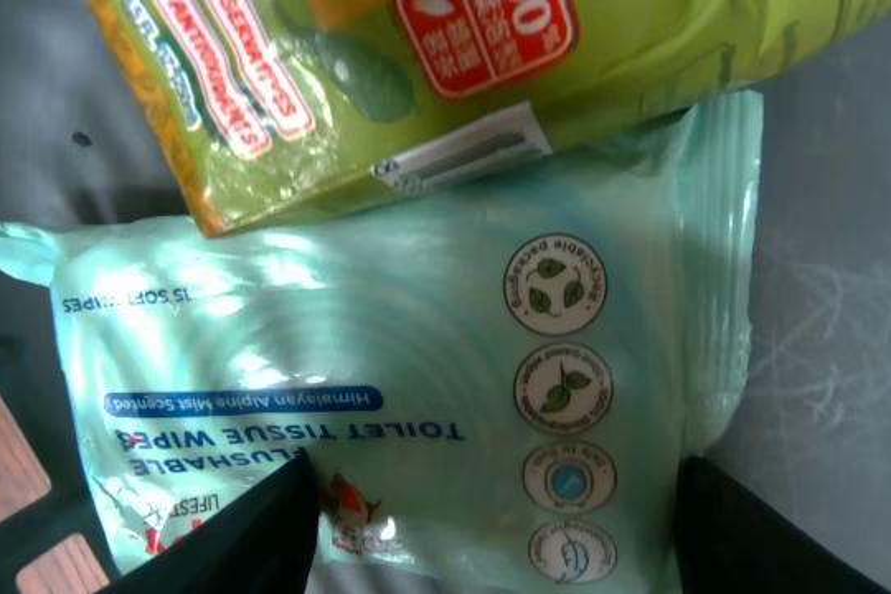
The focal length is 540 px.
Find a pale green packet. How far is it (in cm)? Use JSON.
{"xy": [477, 340], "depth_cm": 7.8}
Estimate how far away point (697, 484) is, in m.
0.079
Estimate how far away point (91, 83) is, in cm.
10.4
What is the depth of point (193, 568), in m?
0.061
